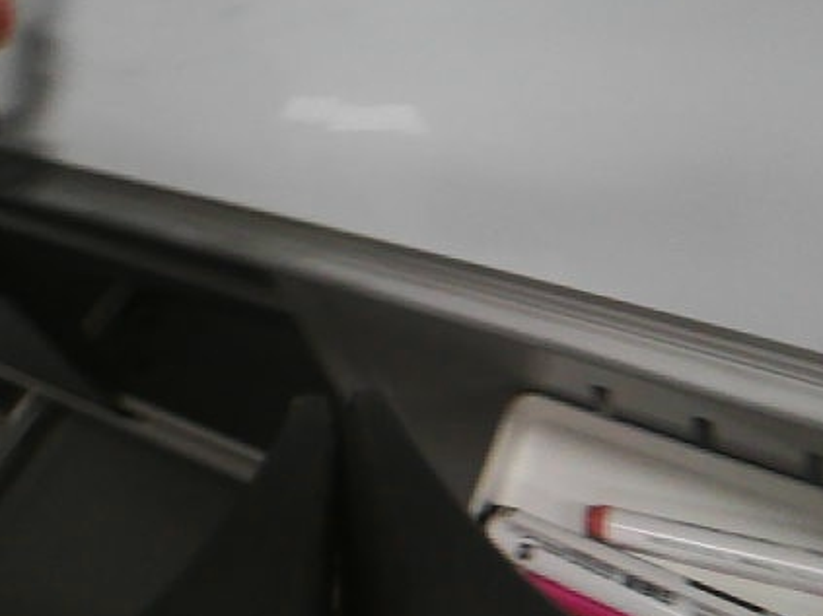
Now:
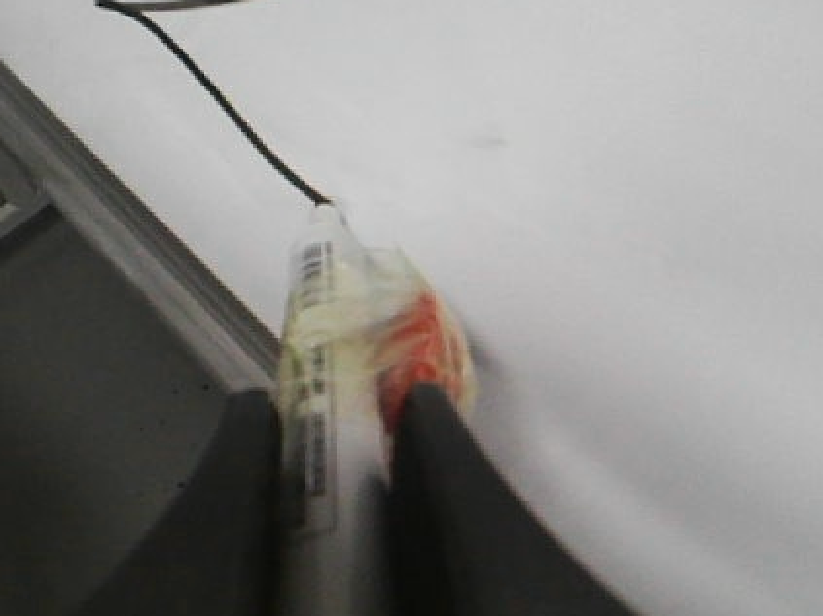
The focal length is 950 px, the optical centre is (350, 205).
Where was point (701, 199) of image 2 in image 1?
out of view
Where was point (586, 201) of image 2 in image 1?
[332, 22]
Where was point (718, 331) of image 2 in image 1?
[410, 48]
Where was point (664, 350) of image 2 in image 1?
[393, 74]
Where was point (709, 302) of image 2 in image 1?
[401, 37]
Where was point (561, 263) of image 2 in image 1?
[334, 61]
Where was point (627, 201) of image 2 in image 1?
[349, 10]
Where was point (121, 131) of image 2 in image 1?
[85, 136]
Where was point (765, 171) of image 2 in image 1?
out of view
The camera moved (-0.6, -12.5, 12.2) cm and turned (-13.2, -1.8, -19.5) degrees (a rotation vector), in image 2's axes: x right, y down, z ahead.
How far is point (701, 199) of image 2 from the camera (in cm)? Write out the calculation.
In image 1: out of view, so can't triangulate
Depth ≈ 15.7 cm
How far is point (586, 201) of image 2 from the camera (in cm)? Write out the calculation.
In image 1: (332, 22)
Lens distortion: small
Without the rotation = (332, 22) rotated by (13.2, 1.8, 19.5) degrees = (467, -206)
Shift in y = -206 − 201 = -407 px
Pixels from centre = -206 − 205 = -411 px
Depth = (focal length × move down − pixels from centre × move ahead) / shift = (950 × (-12.5) − (-411) × 12.2) / (-407) = (-11875 − (-5014.2)) / (-407) = -6860.8 / (-407) = 16.9 cm
